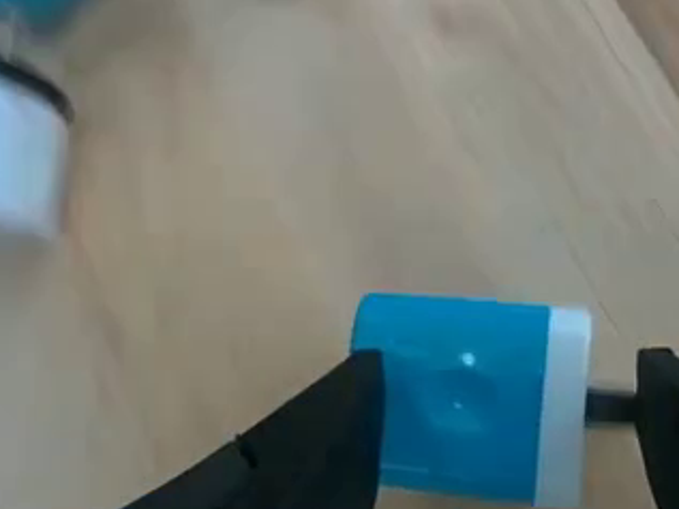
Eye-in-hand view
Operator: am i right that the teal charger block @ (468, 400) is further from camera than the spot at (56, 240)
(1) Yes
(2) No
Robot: 2
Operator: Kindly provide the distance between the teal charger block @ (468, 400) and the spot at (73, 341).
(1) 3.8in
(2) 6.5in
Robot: 1
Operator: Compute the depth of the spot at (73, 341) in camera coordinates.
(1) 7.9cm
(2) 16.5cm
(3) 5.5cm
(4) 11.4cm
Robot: 2
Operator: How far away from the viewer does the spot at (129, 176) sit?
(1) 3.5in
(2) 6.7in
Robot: 2
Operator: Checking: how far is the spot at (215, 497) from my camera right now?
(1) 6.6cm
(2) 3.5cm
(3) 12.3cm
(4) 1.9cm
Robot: 1
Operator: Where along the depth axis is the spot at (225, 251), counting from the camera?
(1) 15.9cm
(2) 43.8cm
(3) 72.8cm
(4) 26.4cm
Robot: 1
